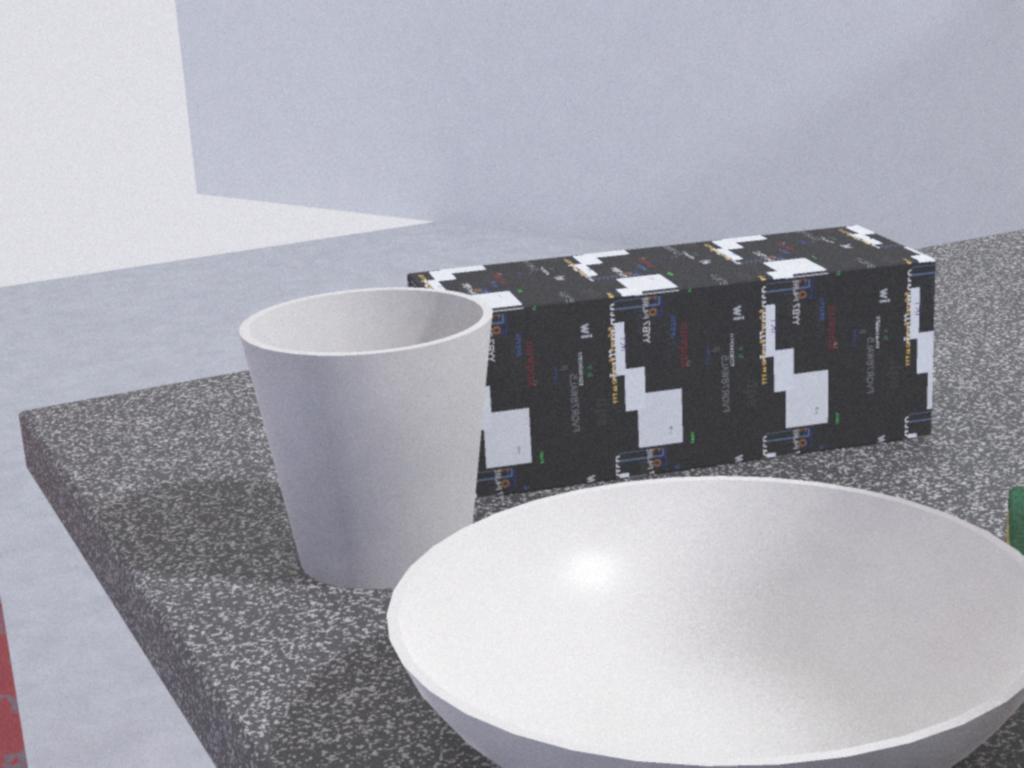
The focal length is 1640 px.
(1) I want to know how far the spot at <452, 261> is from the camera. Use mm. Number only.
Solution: 4725
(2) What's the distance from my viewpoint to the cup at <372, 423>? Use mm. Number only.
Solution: 521
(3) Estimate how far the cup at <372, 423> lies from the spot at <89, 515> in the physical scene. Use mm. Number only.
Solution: 166
